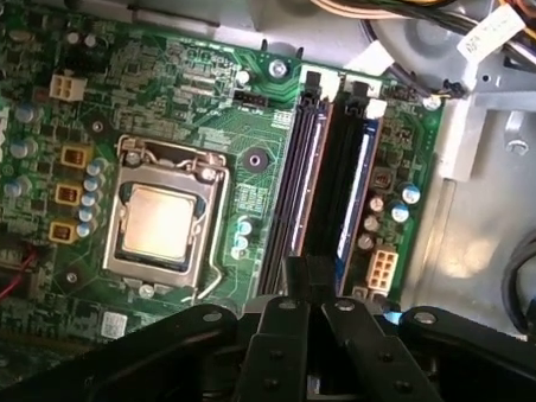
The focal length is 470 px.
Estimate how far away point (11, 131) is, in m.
0.22
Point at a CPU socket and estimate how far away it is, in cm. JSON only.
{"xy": [172, 186], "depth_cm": 21.6}
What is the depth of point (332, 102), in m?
0.20
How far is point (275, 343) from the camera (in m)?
0.10
